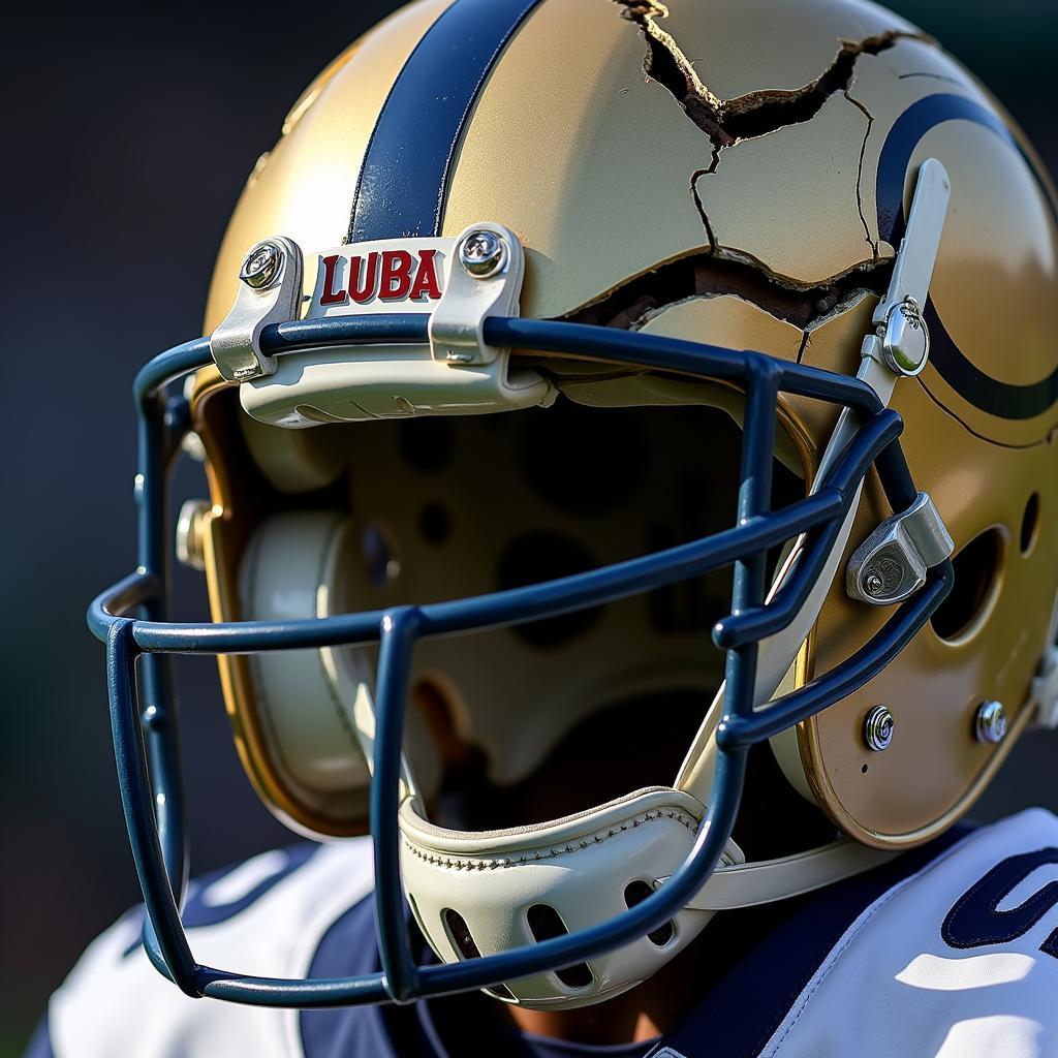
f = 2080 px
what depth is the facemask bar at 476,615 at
about 537 mm
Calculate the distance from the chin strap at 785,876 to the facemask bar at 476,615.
about 139 mm
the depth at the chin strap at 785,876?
about 609 mm
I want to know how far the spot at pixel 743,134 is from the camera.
about 598 mm
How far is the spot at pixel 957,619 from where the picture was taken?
about 665 mm
